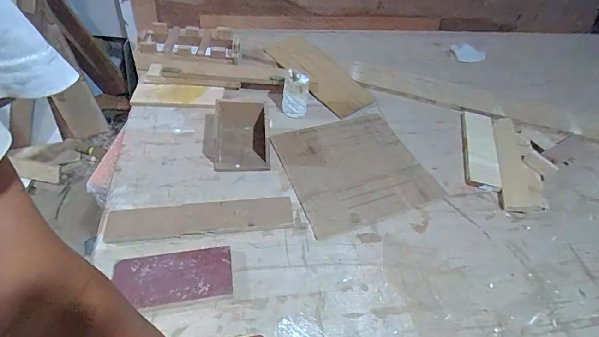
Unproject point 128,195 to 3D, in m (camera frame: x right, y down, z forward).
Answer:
(-0.348, 0.055, 0.691)

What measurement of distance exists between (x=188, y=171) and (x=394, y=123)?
0.530m

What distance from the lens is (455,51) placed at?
44.74 inches

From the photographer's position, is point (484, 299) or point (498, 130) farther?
point (498, 130)

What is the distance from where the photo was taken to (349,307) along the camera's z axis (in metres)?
0.573

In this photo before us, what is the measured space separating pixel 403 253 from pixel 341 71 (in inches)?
22.84

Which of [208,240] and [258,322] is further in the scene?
[208,240]

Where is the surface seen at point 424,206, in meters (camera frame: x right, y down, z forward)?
(0.267, 0.080, 0.723)

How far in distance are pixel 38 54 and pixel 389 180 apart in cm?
68.6

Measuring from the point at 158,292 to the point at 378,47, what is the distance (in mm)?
1020

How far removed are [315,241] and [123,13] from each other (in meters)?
1.414

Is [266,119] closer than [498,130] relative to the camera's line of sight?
Yes

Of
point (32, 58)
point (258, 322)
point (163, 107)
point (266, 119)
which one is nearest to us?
point (32, 58)

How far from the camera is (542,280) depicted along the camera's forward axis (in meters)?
0.626

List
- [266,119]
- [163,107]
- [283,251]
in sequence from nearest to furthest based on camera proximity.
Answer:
[283,251]
[266,119]
[163,107]

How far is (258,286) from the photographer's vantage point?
0.588 m

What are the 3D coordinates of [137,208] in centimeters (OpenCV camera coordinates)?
(-31.5, 7.7, 65.6)

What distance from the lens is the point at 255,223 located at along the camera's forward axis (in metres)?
0.650

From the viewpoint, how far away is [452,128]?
0.891 metres

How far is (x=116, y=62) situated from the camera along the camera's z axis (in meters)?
1.682

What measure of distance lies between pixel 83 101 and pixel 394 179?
159.1 centimetres

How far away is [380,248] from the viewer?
655 millimetres

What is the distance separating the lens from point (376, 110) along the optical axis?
35.33 inches
